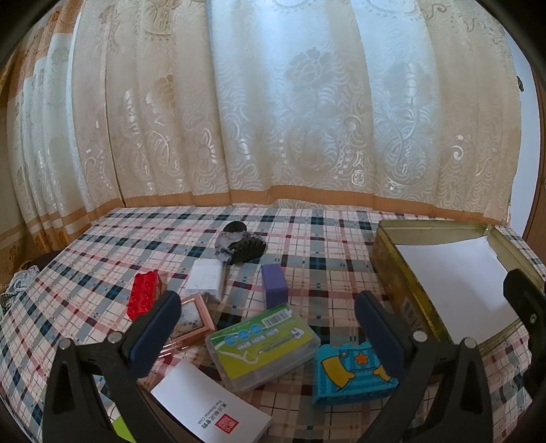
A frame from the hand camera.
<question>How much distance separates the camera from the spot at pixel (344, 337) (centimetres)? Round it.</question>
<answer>Around 16 cm</answer>
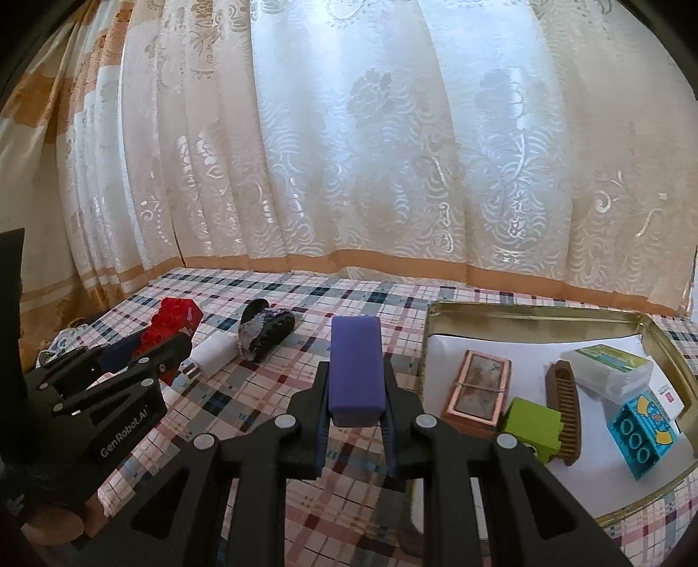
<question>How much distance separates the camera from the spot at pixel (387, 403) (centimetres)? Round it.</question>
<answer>Around 9 cm</answer>
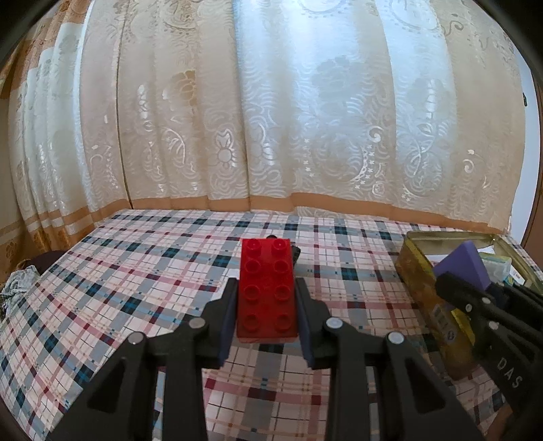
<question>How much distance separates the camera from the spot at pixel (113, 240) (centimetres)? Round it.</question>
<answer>Around 32 cm</answer>
